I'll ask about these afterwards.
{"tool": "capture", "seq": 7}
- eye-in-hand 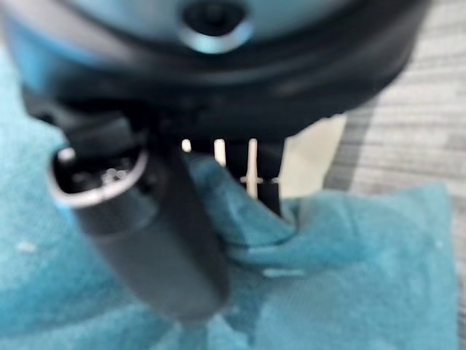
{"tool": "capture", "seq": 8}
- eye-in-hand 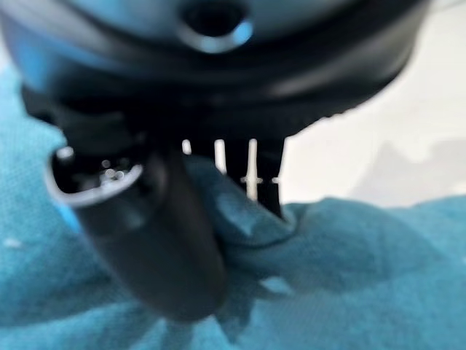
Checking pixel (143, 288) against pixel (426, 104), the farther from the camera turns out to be pixel (426, 104).
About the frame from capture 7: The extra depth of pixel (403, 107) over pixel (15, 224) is 44.3 centimeters.
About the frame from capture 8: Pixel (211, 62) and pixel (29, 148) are 6.7 centimeters apart.
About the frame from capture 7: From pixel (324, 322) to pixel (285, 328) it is 1.9 centimeters.
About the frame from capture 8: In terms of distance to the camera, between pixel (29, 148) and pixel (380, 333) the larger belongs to pixel (380, 333).
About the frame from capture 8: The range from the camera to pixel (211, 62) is 5.2 centimeters.
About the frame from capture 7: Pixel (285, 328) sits 10.5 centimeters from the camera.
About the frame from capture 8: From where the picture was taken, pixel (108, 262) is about 7.0 centimeters away.
